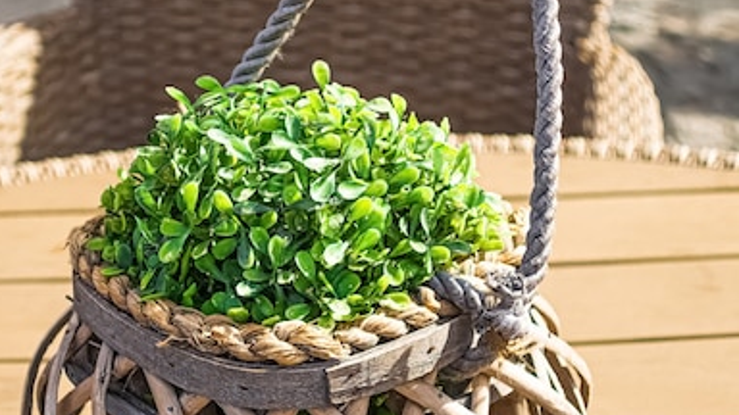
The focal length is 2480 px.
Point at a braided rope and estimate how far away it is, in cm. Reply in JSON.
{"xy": [549, 73], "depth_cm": 110.1}
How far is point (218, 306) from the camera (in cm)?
107.0
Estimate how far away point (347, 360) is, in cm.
104.4
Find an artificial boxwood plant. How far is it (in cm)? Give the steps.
Location: (293, 204)
Edges: (104, 208), (501, 200)
Span in the image = sqrt((501 - 104)^2 + (208 - 200)^2) = 397 px
Real span ≈ 17.3 cm
Distance = focal length * real span / span in the image = 2480 * 17.3 / 397 = 108.1 cm
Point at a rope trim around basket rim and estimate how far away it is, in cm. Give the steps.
Location: (291, 331)
Edges: (72, 266), (537, 335)
Span in the image = sqrt((537 - 72)^2 + (335 - 266)^2) = 470 px
Real span ≈ 20.0 cm
Distance = focal length * real span / span in the image = 2480 * 20.0 / 470 = 105.5 cm
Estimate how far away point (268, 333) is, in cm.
104.6
